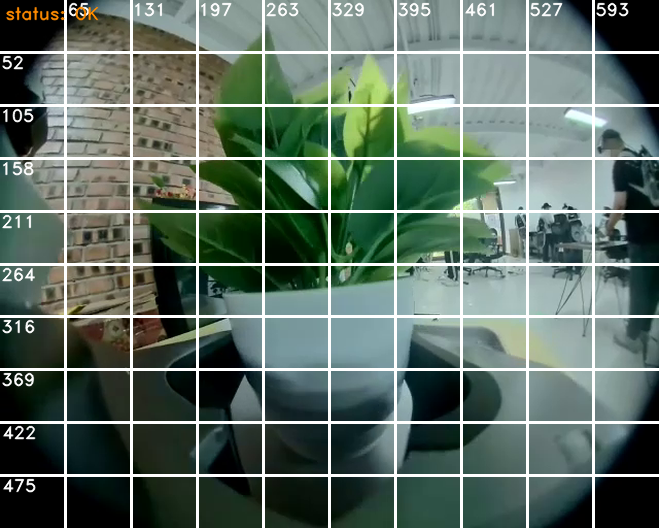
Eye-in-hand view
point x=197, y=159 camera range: 0.612 m
